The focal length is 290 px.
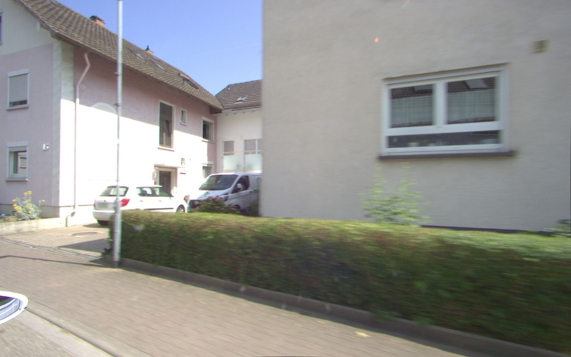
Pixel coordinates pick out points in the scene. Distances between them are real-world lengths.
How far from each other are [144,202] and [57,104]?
14.8 ft

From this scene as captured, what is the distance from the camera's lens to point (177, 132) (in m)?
15.9

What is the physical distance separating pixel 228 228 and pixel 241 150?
1506 centimetres

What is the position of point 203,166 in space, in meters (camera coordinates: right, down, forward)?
(-5.18, -1.04, 18.42)

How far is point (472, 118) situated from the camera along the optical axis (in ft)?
15.2

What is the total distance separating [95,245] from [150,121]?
8312mm

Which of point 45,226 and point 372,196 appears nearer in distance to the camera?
point 372,196

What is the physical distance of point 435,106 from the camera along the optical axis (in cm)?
480

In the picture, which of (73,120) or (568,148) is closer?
(568,148)

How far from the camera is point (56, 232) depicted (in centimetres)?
936

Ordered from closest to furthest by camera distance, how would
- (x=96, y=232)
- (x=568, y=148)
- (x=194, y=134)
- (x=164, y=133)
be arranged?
(x=568, y=148)
(x=96, y=232)
(x=164, y=133)
(x=194, y=134)

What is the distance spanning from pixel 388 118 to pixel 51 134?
1168cm

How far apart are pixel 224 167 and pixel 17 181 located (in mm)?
8687

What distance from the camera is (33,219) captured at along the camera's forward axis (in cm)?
1014

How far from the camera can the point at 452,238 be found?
14.8ft

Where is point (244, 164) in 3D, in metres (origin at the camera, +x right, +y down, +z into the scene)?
(-2.23, -1.01, 15.80)

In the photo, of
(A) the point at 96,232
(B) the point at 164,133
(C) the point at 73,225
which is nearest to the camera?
(A) the point at 96,232

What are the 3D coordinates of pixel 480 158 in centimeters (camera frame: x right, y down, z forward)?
(294, -37, 442)

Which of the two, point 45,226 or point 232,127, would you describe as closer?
point 45,226

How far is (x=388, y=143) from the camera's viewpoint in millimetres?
5041

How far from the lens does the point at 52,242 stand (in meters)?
7.71

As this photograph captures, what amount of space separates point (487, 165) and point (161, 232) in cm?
521

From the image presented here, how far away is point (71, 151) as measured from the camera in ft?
34.9
